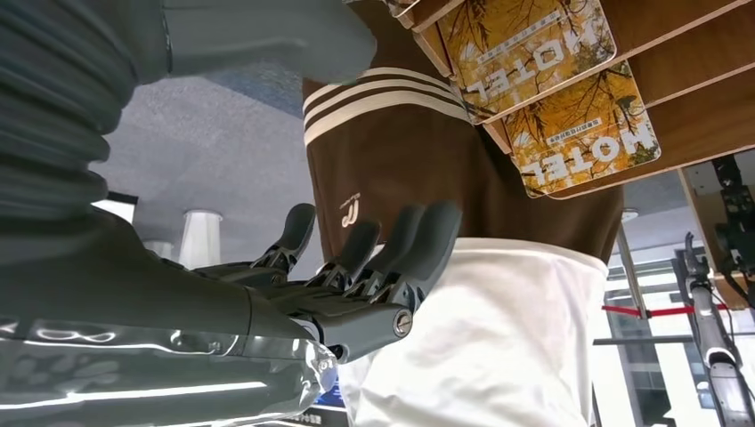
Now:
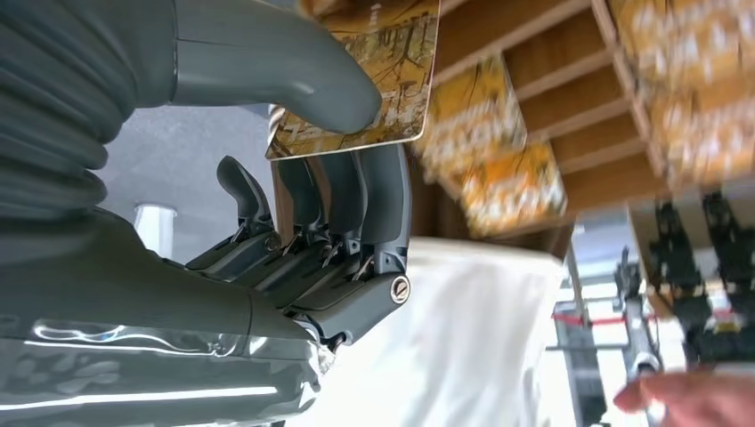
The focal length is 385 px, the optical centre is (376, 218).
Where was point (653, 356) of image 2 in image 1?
[727, 347]
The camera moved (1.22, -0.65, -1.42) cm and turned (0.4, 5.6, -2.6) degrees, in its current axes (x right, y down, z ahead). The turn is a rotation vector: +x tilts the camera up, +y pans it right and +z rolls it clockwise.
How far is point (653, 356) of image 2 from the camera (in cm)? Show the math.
Match in image 1: (727, 347)
Lens distortion: small
With the camera's turn undone = (727, 347) rotated by (-0.4, -5.6, 2.6) degrees = (659, 354)
Shift in x = 659 - 653 = 6 px, too small to triangulate
Depth: about 167.4 cm
